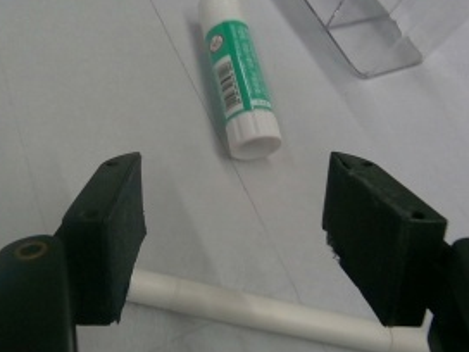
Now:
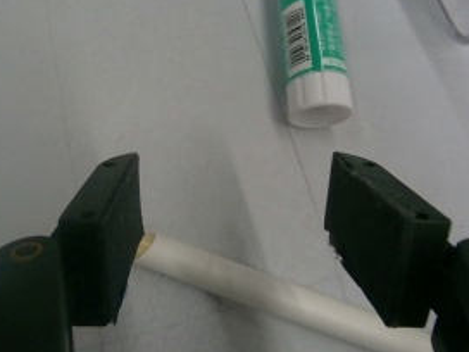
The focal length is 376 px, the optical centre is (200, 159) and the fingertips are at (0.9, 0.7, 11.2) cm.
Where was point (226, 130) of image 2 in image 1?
[179, 169]
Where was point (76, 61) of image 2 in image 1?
[37, 123]
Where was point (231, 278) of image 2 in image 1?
[201, 298]
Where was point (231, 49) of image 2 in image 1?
[175, 100]
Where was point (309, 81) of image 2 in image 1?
[243, 120]
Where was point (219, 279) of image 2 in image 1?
[190, 299]
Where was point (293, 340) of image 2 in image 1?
[262, 347]
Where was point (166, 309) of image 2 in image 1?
[144, 337]
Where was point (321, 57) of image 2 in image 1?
[250, 99]
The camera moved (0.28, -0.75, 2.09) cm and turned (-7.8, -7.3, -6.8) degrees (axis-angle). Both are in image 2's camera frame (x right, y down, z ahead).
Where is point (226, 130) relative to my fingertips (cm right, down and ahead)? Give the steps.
Same point in image 1: (179, 169)
Lens distortion: small
With the camera's turn undone = (179, 169) rotated by (7.8, 7.3, 6.8) degrees = (229, 118)
Parallax in y = 118 - 130 = -12 px
Pixels from centre = 118 - 159 = -41 px
Depth = (focal length × move down - pixels from centre × move ahead) / parallax = (376 × (-0.75) - (-41) × 2.09) / (-12) = (-282 - (-85.69)) / (-12) = -196.31 / (-12) = 16.4 cm
Right of the camera = (x - centre x) × depth / focal length = (226 - 200) × 16.4 / 376 = 1.1 cm
Down from the camera = (y - centre y) × depth / focal length = (130 - 159) × 16.4 / 376 = -1.3 cm
From the fingertips = (right, down, depth) - fingertips = (1.1, -1.3, 16.4) - (0.9, 0.7, 11.2) = (0.2, -2.0, 5.2) cm
Between the fingers? no
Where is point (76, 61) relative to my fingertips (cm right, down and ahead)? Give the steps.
Same point in image 1: (37, 123)
Lens distortion: small
With the camera's turn undone = (37, 123) rotated by (7.8, 7.3, 6.8) degrees = (96, 57)
Parallax in x = 96 - 76 = 20 px
Pixels from centre = 96 - 200 = -104 px
Depth = (focal length × move right - pixels from centre × move ahead) / parallax = (376 × 0.28 - (-104) × 2.09) / 20 = (105.28 - (-217.36)) / 20 = 322.64 / 20 = 16.1 cm
Right of the camera = (x - centre x) × depth / focal length = (76 - 200) × 16.1 / 376 = -5.3 cm
Down from the camera = (y - centre y) × depth / focal length = (61 - 159) × 16.1 / 376 = -4.2 cm
From the fingertips = (right, down, depth) - fingertips = (-5.3, -4.2, 16.1) - (0.9, 0.7, 11.2) = (-6.2, -4.9, 4.9) cm
Between the fingers? no
